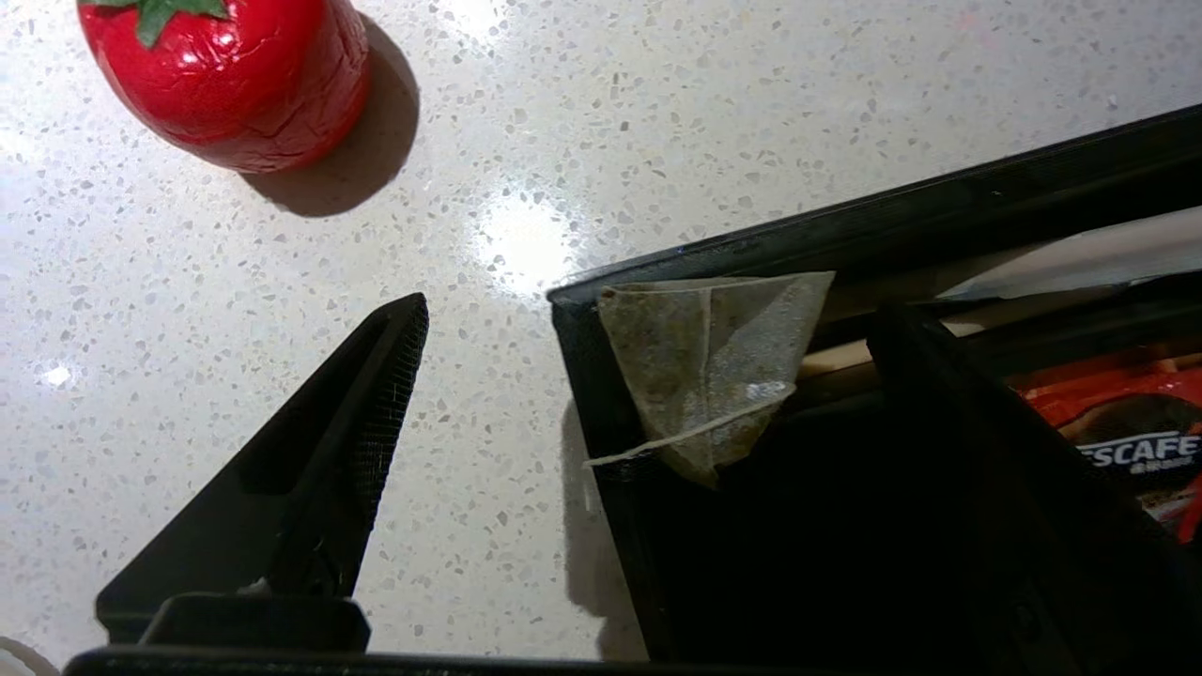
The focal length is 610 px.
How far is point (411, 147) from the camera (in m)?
0.221
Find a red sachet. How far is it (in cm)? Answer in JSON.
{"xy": [1126, 422], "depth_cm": 14.5}
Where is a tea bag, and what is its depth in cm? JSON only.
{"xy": [708, 371], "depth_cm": 11.3}
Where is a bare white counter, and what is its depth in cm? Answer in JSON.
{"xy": [235, 310], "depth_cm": 22.5}
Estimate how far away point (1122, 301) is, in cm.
13.9
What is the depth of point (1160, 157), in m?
0.121
